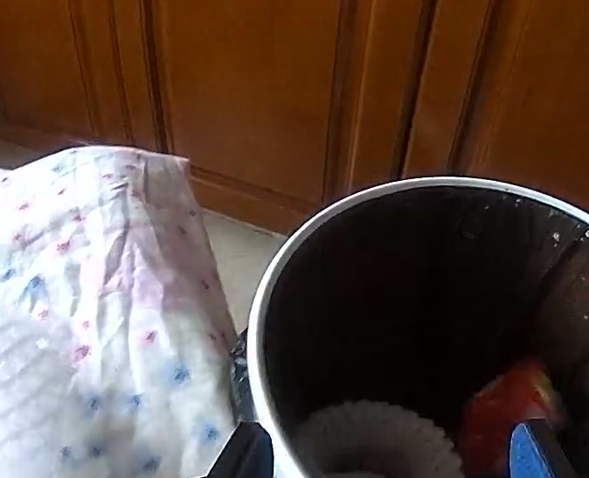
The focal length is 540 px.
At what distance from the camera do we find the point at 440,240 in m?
0.271

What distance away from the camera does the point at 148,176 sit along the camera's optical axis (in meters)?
0.323

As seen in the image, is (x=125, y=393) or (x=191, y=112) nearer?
(x=125, y=393)

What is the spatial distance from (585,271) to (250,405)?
189mm

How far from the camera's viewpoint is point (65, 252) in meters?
0.253

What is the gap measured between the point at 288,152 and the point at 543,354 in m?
0.522

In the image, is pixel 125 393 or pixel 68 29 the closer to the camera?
pixel 125 393

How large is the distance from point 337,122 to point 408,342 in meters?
0.432

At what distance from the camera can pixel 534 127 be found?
1.836 ft

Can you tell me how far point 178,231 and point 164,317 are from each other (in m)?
0.077

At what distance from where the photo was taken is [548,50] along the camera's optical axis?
0.495 metres

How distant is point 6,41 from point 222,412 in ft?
3.113

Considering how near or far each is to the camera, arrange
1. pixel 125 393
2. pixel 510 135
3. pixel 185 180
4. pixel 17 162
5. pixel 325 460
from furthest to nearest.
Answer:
pixel 17 162 > pixel 510 135 > pixel 185 180 > pixel 325 460 > pixel 125 393

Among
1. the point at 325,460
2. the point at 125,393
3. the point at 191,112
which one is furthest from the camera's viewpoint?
the point at 191,112

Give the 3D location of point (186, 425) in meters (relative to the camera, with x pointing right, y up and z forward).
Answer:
(-0.042, -0.068, 0.190)

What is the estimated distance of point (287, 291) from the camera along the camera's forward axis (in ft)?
0.703

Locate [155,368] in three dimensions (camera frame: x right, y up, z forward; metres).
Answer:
(-0.057, -0.050, 0.209)

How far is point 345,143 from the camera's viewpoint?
69.8cm

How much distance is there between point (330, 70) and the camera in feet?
2.077

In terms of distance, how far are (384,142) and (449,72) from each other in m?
0.135

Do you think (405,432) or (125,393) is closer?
(125,393)

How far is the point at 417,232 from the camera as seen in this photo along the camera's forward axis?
26.5 centimetres

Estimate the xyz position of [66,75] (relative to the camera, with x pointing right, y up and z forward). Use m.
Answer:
(-0.400, 0.285, 0.848)
